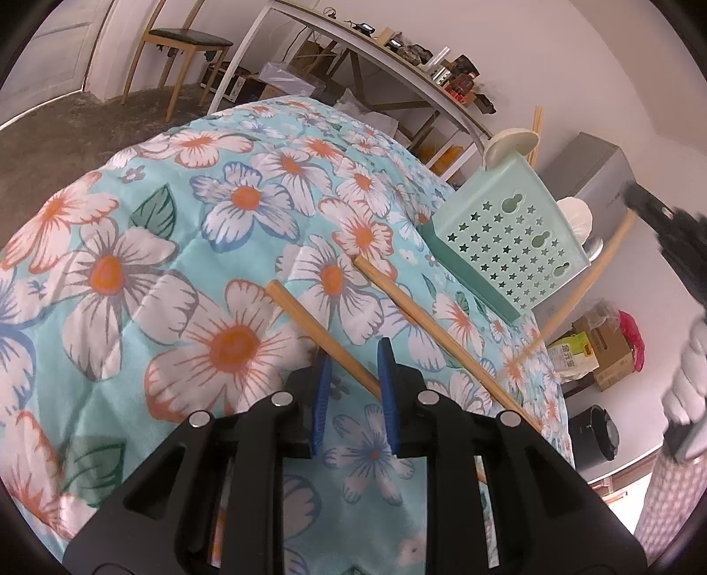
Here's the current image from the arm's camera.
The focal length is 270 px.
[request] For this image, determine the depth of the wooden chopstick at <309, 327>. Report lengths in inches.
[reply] Roughly 4.5in
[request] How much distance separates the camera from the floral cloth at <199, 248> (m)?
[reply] Roughly 0.105m
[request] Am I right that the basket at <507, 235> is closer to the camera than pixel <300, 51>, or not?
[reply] Yes
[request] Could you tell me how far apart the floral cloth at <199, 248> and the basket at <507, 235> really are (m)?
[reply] Roughly 0.268m
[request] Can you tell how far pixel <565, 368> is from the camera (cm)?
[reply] Roughly 110.9cm
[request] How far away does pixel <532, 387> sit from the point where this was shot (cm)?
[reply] Roughly 24.6cm
